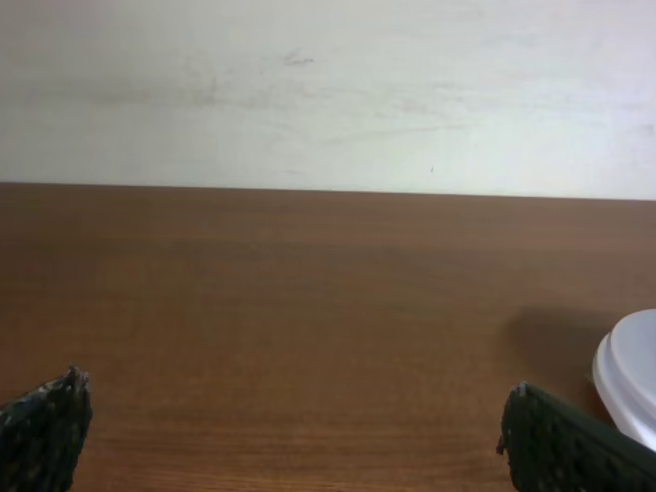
Question: How far left or right should I steer the arm to line up with the scale near (632, 388)? Give it in inches.
Answer: Right by 8.1 inches.

Question: How far in front of the end effector tip, along its axis, is the scale near (632, 388)? Give it in inches.
Answer: 5.4 inches.

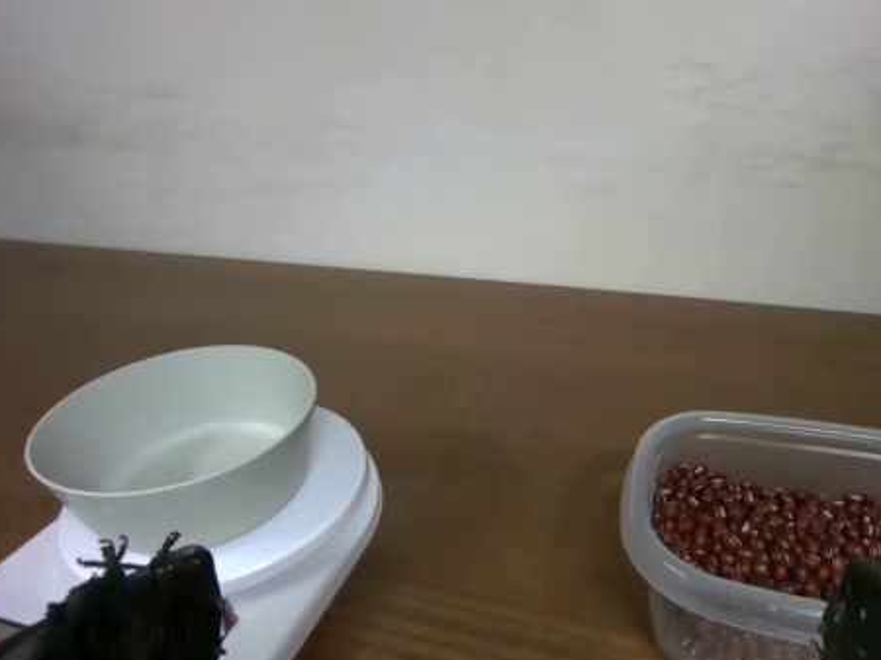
Question: How far left or right should I steer the arm to line up with the scale near (284, 539)? Give it in inches.
Answer: Left by 4.4 inches.

Question: How far in front of the end effector tip, along its axis, is the scale near (284, 539)? Give it in inches.
Answer: 6.0 inches.

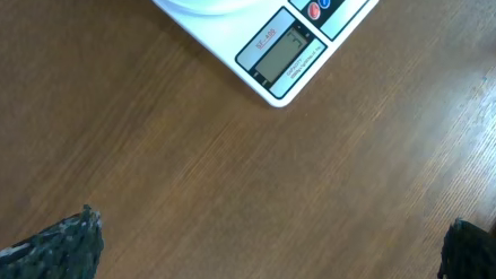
Question: How far left or right should I steer the arm to line up with the display near (280, 52)? Give it in inches.
Answer: Right by 0.1 inches.

Question: How far in front of the end effector tip, along its axis, is the display near (280, 52)? Give it in inches.
Answer: 9.7 inches.

